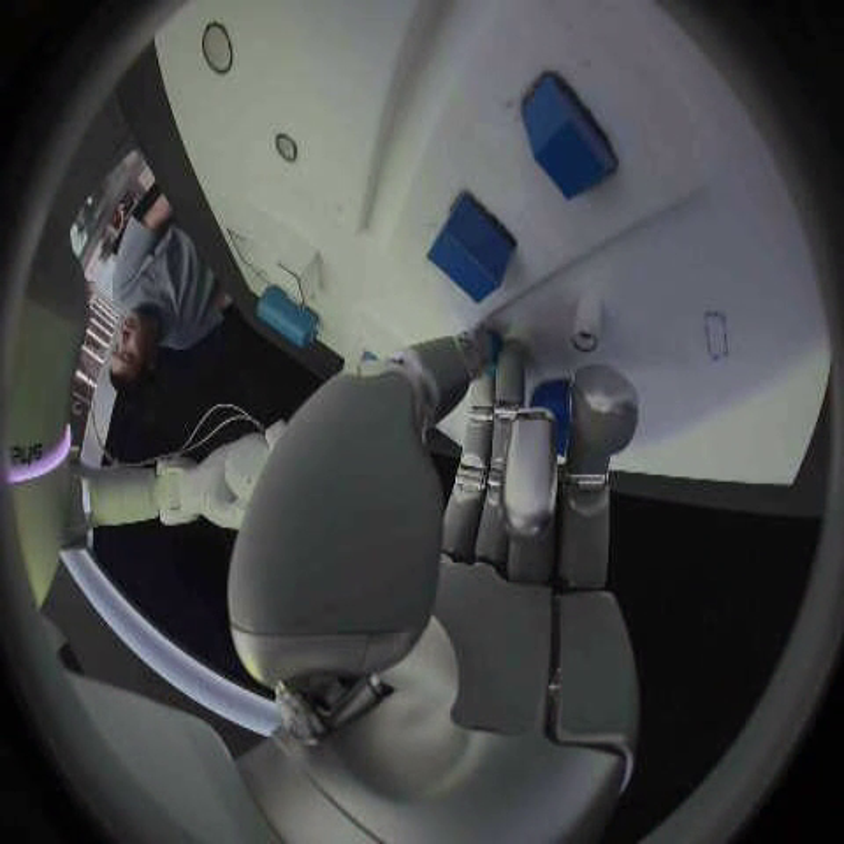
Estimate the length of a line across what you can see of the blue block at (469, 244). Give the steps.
Actual span ≈ 2.0 cm
Endpoints: (446, 223), (501, 274)
Span in pixels = √((501 − 446)² + (274 − 223)²) = 75 px
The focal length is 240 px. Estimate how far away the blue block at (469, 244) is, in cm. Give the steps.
Depth = focal length × actual span ÷ span in pixels = 240 × 2.0 ÷ 75 = 6.4 cm
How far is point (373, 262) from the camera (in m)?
0.113
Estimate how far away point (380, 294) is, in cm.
13.4
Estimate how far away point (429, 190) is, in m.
0.065
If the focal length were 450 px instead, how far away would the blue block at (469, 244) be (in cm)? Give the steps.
Depth = focal length × actual span ÷ span in pixels = 450 × 2.0 ÷ 75 = 12.0 cm
